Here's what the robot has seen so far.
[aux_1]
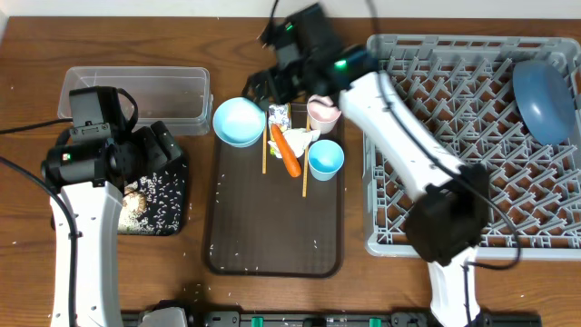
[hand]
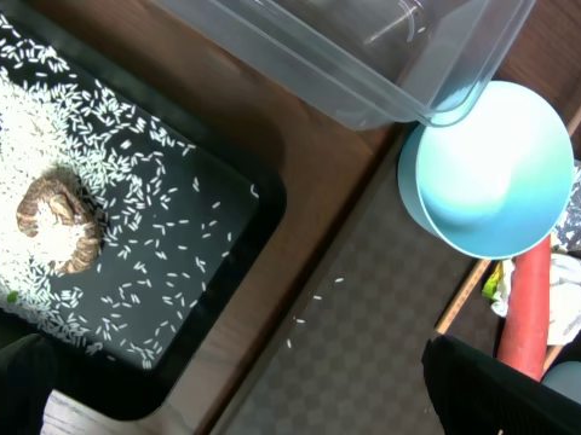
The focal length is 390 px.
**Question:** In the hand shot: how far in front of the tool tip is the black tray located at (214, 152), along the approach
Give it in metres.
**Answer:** 0.200 m

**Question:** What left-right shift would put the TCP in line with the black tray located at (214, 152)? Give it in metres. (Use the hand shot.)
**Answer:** 0.019 m left

